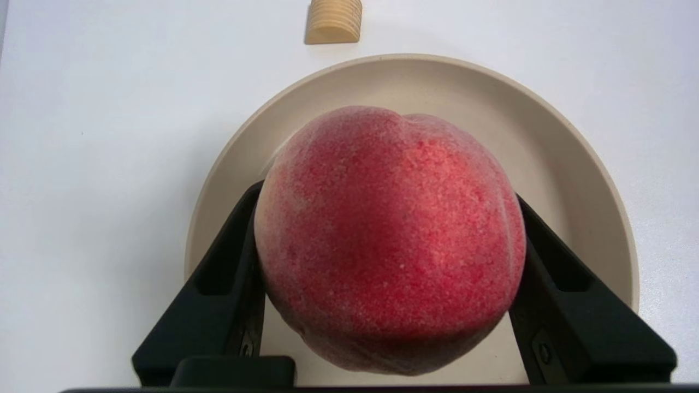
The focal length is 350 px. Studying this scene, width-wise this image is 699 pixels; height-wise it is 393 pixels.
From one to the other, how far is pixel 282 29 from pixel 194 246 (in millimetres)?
166

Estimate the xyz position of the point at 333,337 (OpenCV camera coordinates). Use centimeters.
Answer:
(-0.2, 2.8, 7.0)

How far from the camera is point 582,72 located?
0.682 ft

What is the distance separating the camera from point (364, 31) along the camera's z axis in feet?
0.796

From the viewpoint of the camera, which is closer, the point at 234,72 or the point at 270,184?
the point at 270,184

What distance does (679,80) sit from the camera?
197 mm

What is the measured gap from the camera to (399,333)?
0.065 m

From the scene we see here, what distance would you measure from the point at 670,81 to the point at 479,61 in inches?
4.09

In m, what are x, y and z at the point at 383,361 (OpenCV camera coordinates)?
(0.007, 0.033, 0.070)

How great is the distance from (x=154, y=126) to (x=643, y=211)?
30.9 centimetres

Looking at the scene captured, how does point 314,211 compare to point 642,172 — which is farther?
point 642,172

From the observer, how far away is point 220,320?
2.70 inches

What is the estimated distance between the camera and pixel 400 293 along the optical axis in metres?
0.065

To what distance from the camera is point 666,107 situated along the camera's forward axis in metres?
0.195

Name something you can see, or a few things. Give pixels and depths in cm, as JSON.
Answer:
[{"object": "plate", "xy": [568, 164], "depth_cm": 17.1}, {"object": "peach", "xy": [390, 240], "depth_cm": 6.7}]

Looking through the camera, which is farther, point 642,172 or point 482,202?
point 642,172

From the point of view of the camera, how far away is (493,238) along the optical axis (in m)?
0.072

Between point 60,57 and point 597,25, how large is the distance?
0.398m
